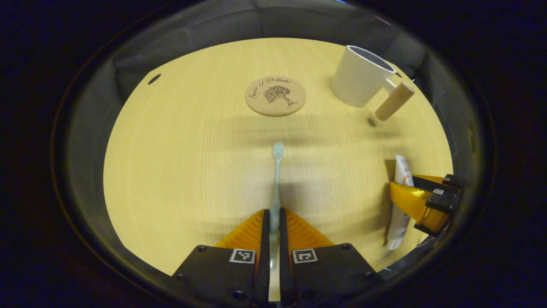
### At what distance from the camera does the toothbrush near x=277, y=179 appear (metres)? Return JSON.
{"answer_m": 0.168}

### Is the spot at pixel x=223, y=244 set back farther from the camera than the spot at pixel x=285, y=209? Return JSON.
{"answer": false}

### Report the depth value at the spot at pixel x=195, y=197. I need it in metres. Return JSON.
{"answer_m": 0.163}

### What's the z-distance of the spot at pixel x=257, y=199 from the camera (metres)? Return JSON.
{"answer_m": 0.163}

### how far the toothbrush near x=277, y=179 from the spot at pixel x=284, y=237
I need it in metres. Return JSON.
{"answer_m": 0.085}

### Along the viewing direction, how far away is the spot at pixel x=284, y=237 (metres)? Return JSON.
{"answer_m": 0.095}

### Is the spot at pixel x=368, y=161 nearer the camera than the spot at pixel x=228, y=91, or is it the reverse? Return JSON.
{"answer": "spot at pixel x=368, y=161"}

